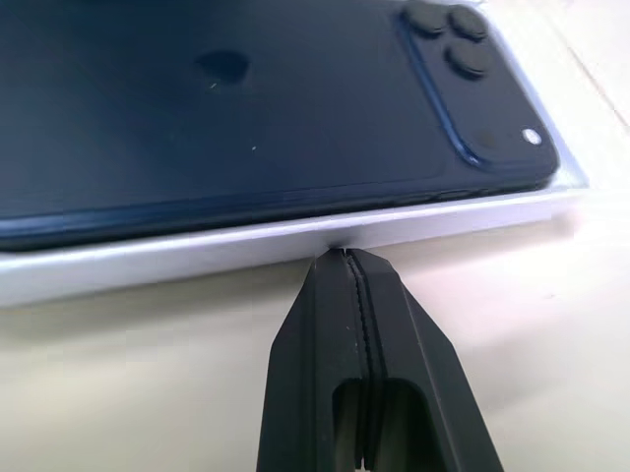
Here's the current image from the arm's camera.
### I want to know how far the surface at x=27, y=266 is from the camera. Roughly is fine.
0.07 m

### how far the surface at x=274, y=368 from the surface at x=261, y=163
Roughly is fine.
0.04 m

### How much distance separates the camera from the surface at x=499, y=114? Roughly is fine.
0.11 m

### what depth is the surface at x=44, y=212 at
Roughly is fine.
0.07 m

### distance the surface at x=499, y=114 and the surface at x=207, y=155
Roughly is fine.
0.09 m

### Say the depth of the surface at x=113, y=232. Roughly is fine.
0.07 m

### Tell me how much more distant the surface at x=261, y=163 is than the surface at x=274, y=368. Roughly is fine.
0.02 m

